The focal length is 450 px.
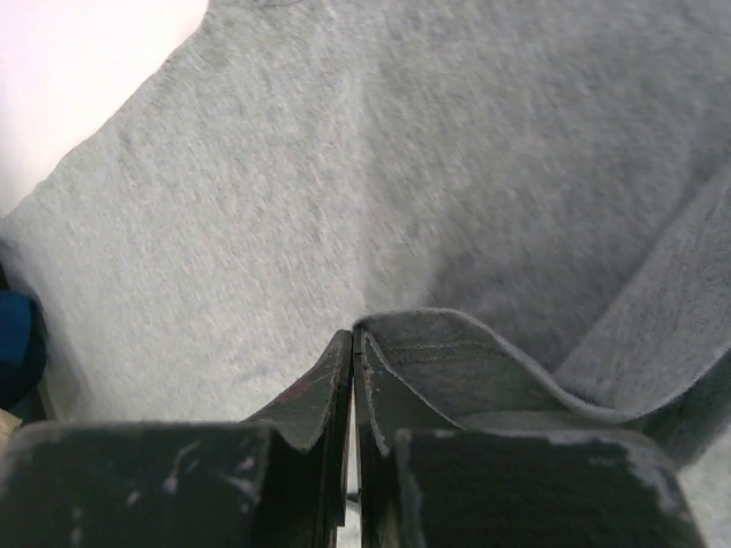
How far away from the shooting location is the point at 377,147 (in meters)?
0.157

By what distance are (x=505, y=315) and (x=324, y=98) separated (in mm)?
101

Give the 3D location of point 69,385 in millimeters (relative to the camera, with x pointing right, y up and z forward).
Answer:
(-292, -106, 436)

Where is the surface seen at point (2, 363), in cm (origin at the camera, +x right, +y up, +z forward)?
(-32.3, -7.6, 39.4)

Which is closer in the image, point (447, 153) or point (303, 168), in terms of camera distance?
point (447, 153)

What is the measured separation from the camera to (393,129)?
0.151m

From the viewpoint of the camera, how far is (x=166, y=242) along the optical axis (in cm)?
25.5

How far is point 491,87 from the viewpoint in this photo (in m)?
0.130

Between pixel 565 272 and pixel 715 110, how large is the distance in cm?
5.3

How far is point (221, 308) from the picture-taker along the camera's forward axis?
244 mm

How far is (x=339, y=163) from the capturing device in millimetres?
169

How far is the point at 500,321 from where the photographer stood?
15.0 cm

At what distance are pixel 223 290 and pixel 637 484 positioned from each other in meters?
0.227

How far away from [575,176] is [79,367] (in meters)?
0.437

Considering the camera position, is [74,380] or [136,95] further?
[74,380]

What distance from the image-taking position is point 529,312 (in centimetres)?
14.3

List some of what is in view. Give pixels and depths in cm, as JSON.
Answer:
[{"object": "grey shirt", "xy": [457, 344], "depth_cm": 15.6}]

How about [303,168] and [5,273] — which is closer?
[303,168]
